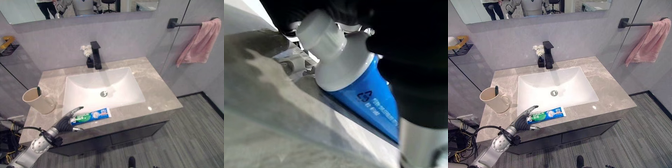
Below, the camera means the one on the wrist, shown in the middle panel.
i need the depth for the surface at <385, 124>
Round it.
18 cm
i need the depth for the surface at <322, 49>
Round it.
10 cm
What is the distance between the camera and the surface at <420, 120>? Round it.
7 cm
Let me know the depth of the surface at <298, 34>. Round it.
9 cm
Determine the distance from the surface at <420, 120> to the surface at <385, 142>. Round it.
12 cm
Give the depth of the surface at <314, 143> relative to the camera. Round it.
12 cm
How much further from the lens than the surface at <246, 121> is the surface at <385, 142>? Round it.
4 cm
